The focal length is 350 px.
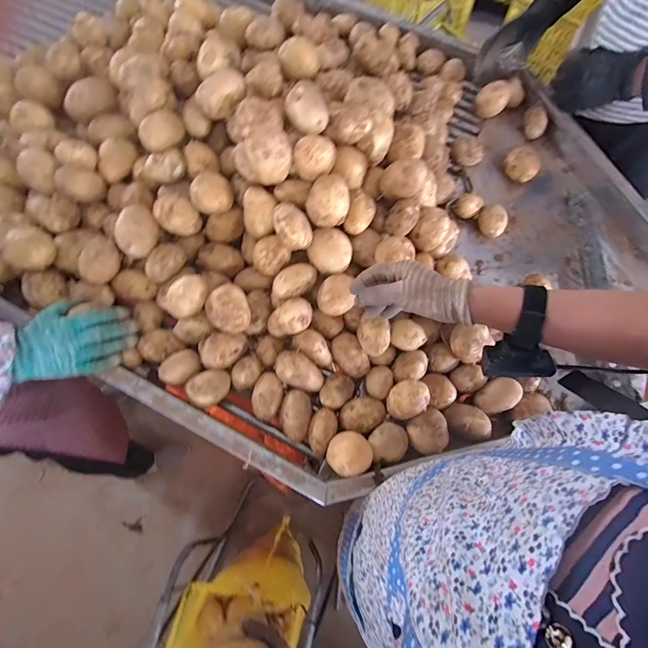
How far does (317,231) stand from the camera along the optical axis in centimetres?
54.6

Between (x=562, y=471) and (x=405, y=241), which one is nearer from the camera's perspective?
(x=562, y=471)

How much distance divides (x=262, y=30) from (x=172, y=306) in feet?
2.114

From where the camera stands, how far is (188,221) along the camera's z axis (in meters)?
0.575

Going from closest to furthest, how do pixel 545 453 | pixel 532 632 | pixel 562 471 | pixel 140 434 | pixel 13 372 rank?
pixel 532 632 → pixel 562 471 → pixel 545 453 → pixel 13 372 → pixel 140 434

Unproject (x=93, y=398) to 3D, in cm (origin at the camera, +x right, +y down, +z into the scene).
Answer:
(-63.4, 20.5, 95.3)

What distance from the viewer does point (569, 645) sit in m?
0.170

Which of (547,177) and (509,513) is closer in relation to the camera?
(509,513)

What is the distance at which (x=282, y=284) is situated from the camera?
0.540 m

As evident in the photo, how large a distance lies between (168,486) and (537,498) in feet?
4.720

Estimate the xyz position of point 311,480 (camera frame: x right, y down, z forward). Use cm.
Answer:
(-1.8, 22.4, 49.5)

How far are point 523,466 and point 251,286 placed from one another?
468 mm

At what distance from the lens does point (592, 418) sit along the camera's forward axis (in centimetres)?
25.4

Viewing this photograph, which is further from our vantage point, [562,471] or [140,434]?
[140,434]

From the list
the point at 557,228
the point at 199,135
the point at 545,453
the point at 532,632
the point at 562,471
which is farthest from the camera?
the point at 557,228

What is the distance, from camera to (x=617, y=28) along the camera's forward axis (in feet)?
2.051

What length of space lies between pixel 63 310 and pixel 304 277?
380mm

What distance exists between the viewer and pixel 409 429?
0.533 m

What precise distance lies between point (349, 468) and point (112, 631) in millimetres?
1392

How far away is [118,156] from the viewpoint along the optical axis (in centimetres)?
62.8

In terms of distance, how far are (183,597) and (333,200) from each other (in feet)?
2.225

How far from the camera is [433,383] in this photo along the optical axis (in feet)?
1.800

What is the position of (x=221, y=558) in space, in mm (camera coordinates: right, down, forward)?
(-368, 840, 1240)
